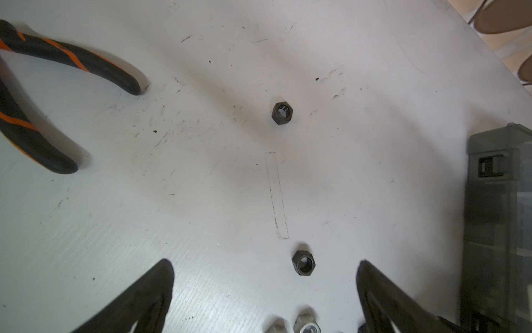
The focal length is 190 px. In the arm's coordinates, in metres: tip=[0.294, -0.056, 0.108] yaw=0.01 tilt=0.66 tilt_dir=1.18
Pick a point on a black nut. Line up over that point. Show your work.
Black nut: at (303, 261)
Spot straight below the gripper: (235, 233)
Offset right in the picture ≈ 0.072 m
Offset up in the picture ≈ -0.030 m
Picture right, in the arm's axes = (cos(yaw), sin(yaw)) = (cos(0.01), sin(0.01)) = (1.000, 0.010)
Picture up, in the arm's axes = (-sin(yaw), cos(yaw)) = (-0.010, 1.000)
Move = offset right · picture right + offset up · picture up = 0.072 · (1.000, 0.010) + (-0.030) · (-0.010, 1.000) = (0.072, -0.029) m
Target = tip + move = (0.294, -0.056) + (0.072, -0.029) = (0.366, -0.085) m
Length of the move = √(0.072² + (-0.029)²) = 0.078 m
Already lined up (within 0.02 m)? 0.078 ≥ 0.02, so no
